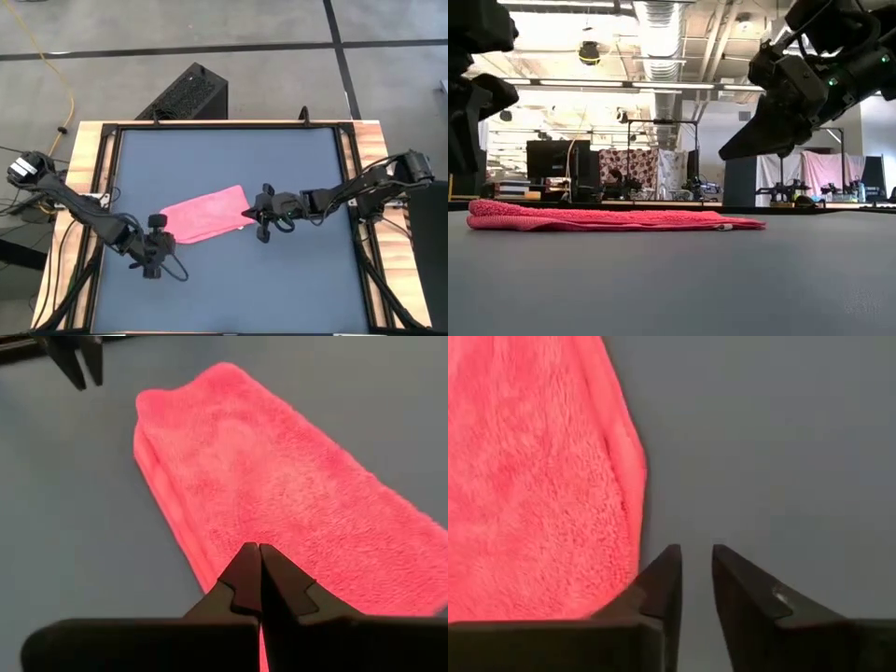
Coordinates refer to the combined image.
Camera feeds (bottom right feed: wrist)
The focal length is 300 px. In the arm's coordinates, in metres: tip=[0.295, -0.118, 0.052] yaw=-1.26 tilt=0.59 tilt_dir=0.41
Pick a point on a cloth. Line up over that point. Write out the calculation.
Cloth: at (506, 476)
Where the gripper would land: (694, 565)
Offset right in the image ≈ -0.106 m
Offset up in the image ≈ 0.051 m
Image right, in the arm's axes = (cos(yaw), sin(yaw)) = (cos(-1.26), sin(-1.26)) = (0.306, -0.952)
Image up, in the arm's axes = (-sin(yaw), cos(yaw)) = (0.952, 0.306)
Move = offset right * image right + offset up * image up = -0.106 * (0.306, -0.952) + 0.051 * (0.952, 0.306) = (0.016, 0.117) m
Target = tip + move = (0.295, -0.118) + (0.016, 0.117) = (0.311, -0.001) m
Distance to move = sqrt(0.016^2 + 0.117^2) = 0.118 m
Already lined up (within 0.02 m)? 0.118 >= 0.02, so no
